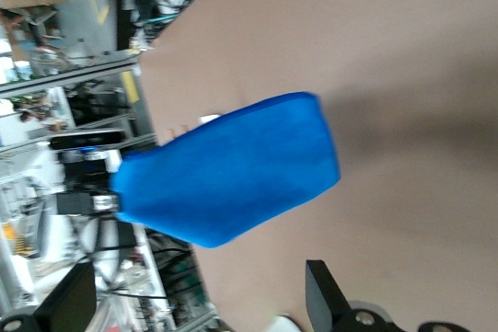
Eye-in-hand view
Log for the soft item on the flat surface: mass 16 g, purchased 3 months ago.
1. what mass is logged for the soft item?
Its logged mass is 16 g.
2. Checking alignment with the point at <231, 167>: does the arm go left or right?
right
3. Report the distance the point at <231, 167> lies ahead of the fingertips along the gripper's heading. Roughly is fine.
26 cm
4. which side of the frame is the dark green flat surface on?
The flat surface isn't dark green, it's beige, and it fills most of the right side.
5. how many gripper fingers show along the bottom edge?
Two gripper fingers are visible at the bottom.
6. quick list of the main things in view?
blue fabric-like item, beige surface, black gripper fingers, cluttered background
